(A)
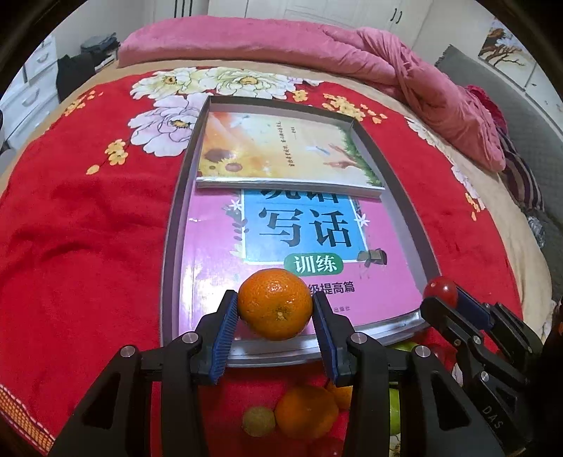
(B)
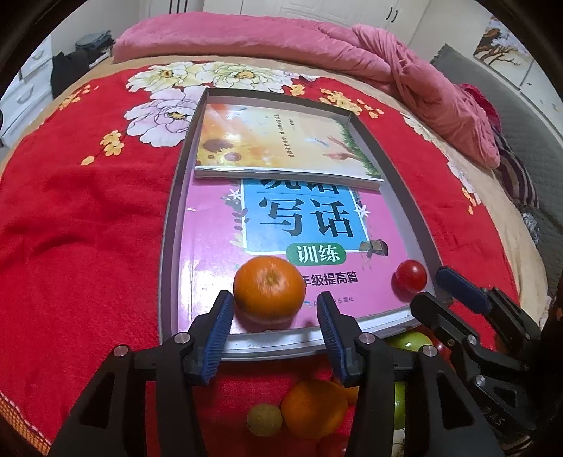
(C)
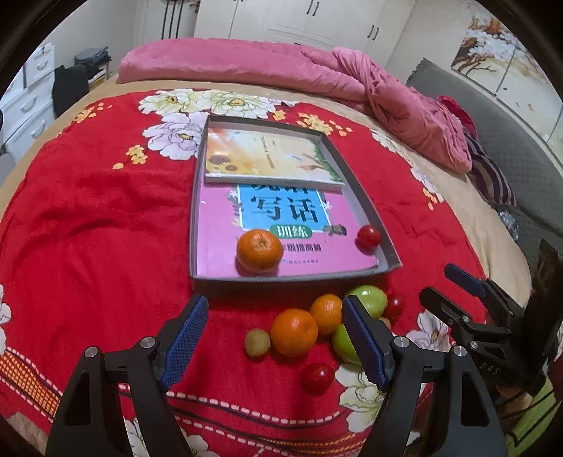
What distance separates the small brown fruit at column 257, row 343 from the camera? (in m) 0.16
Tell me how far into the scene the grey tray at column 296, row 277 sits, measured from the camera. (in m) 0.18
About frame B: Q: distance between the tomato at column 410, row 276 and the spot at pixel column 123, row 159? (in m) 0.29
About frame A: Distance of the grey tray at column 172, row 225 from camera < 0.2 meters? Yep.
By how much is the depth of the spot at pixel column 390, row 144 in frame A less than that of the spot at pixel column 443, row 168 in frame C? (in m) 0.34
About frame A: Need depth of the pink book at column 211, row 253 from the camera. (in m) 0.16
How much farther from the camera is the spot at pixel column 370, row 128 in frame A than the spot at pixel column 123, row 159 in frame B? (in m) 0.15
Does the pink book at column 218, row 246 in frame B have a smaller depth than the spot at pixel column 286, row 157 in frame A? Yep.
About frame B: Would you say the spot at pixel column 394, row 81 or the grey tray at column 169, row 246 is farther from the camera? spot at pixel column 394, row 81
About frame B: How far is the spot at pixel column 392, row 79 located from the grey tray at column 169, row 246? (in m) 0.85
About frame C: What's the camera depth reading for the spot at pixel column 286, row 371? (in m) 0.17
